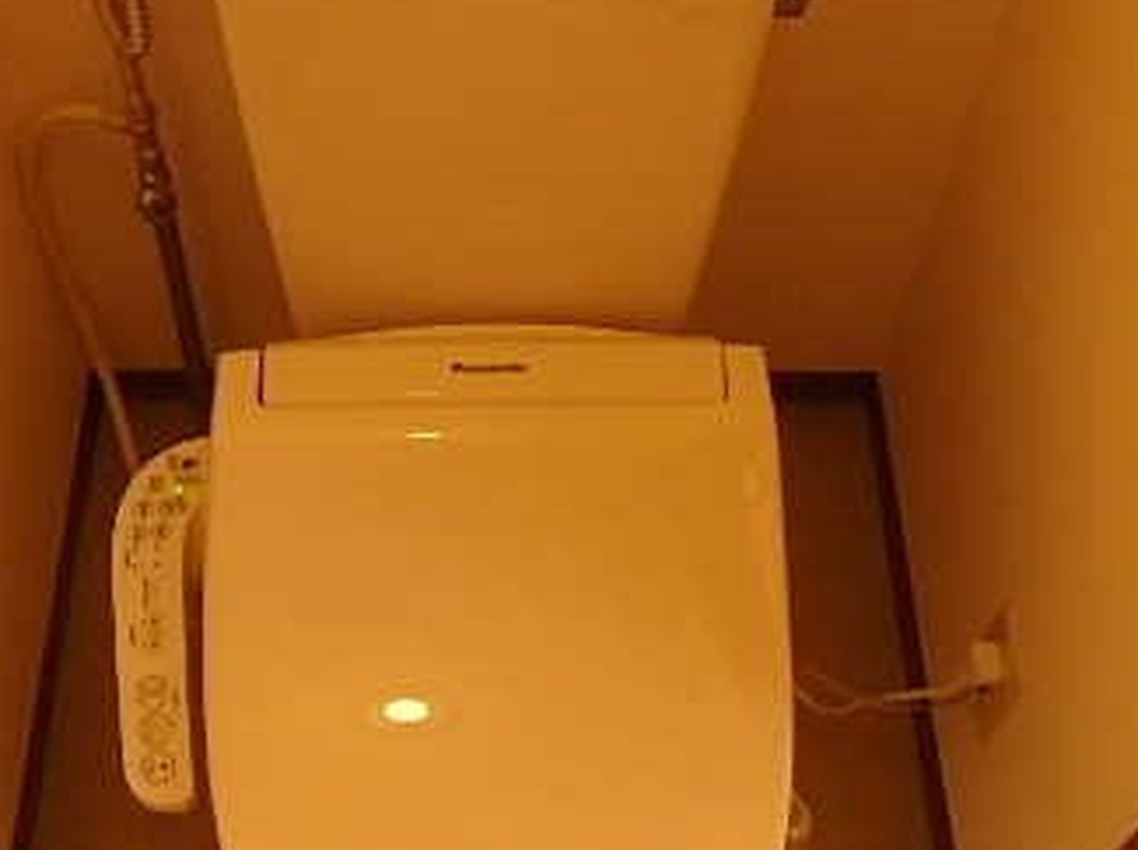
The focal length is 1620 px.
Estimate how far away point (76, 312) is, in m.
1.231
